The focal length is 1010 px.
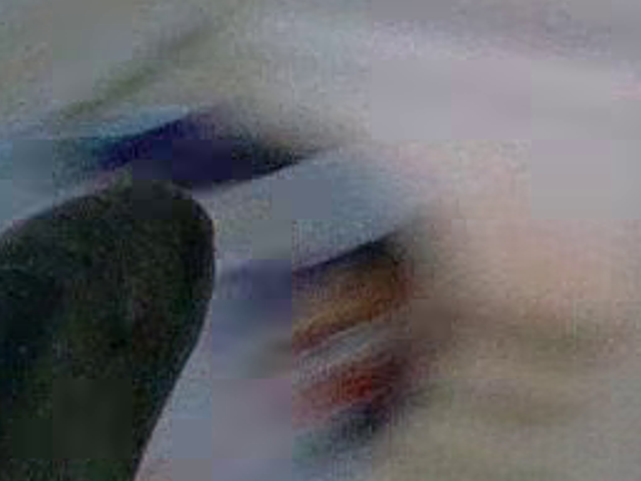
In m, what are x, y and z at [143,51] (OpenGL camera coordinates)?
(-0.058, 0.063, -0.337)

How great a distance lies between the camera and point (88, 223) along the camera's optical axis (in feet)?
0.287

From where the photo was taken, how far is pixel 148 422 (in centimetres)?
9.3

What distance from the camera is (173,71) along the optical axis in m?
0.344

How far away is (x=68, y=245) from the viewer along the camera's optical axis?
0.271ft

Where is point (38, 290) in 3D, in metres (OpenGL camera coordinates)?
(-0.020, -0.004, -0.076)

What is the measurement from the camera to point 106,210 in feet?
0.300

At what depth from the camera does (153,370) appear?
0.299 feet

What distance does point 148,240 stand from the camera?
0.299ft

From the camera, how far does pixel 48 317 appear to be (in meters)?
0.074

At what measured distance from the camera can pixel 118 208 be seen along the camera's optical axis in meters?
0.092
